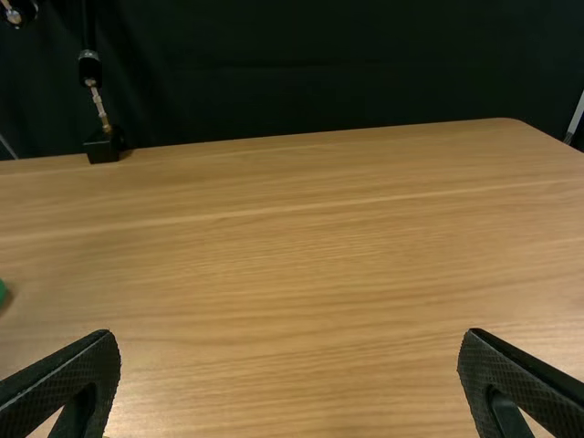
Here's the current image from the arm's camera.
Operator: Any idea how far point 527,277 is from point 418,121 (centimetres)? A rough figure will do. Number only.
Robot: 49
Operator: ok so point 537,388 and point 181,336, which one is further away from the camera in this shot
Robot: point 181,336
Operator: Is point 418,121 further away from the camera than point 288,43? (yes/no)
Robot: yes
